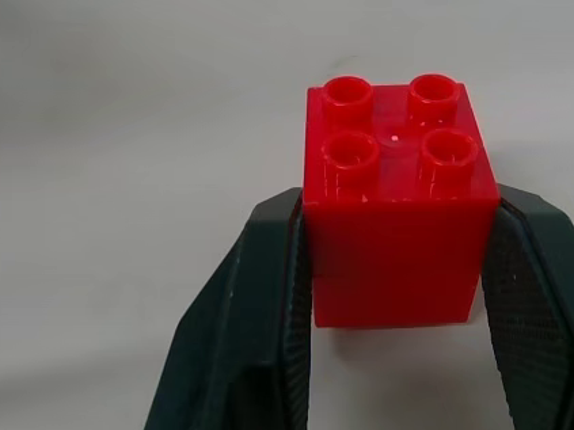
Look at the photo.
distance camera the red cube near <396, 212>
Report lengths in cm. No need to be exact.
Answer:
8 centimetres
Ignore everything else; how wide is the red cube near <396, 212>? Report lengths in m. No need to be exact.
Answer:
0.03 metres
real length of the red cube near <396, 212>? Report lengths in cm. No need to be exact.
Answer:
4 centimetres
